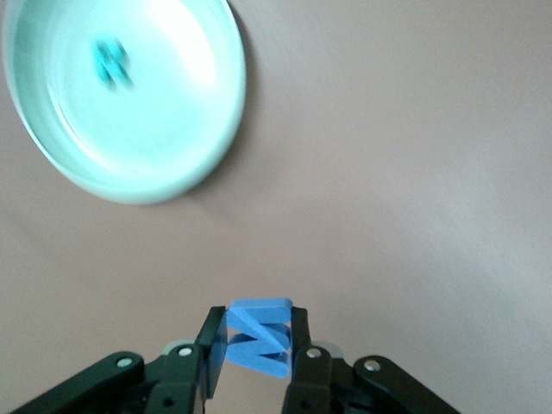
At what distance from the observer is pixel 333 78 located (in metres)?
0.261

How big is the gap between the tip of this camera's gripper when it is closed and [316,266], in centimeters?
14.0

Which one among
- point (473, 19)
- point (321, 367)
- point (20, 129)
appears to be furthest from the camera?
point (20, 129)

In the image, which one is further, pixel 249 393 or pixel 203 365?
pixel 249 393

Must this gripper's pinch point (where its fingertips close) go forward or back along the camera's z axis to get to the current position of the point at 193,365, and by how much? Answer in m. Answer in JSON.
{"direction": "back", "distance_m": 0.055}

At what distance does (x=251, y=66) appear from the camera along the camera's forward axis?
10.53 inches

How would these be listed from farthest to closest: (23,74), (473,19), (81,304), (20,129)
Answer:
(81,304) → (20,129) → (23,74) → (473,19)

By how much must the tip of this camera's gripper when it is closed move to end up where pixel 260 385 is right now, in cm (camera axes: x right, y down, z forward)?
(-0.8, 11.3, 16.9)

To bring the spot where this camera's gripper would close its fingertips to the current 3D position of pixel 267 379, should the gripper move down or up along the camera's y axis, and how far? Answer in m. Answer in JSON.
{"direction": "down", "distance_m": 0.106}

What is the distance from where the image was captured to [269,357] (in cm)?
15.4

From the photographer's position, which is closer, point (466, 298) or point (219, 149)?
point (219, 149)

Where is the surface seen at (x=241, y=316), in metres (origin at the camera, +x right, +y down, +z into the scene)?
(-0.017, 0.048, 0.150)

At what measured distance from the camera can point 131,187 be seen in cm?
28.4

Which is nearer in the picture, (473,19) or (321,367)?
(321,367)

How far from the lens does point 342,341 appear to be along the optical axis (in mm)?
309

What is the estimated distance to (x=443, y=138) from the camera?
259 millimetres

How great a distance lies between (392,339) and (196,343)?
0.764ft

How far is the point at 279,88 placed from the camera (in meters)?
0.268

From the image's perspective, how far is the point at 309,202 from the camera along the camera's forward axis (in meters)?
0.285

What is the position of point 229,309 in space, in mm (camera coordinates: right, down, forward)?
(-22, 45, 151)

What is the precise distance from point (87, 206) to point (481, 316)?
1.217 feet

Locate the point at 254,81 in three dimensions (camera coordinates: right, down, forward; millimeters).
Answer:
(-20, -104, 269)

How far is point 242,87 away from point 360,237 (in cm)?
15.4

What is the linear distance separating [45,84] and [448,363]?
431 mm

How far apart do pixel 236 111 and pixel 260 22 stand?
75mm

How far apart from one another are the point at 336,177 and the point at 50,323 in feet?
1.105

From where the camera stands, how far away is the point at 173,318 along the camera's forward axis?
33.0 centimetres
